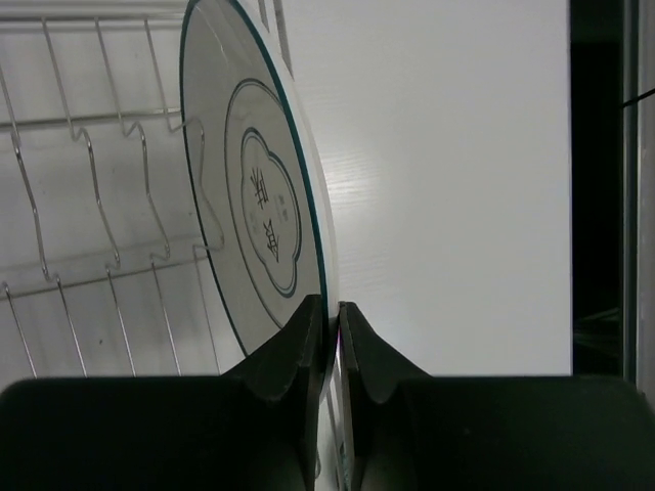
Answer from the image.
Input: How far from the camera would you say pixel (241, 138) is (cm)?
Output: 17.5 centimetres.
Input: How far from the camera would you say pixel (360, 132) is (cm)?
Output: 36.2 centimetres.
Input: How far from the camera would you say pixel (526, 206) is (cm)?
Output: 43.9 centimetres.
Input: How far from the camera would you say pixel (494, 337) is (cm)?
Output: 44.5 centimetres.
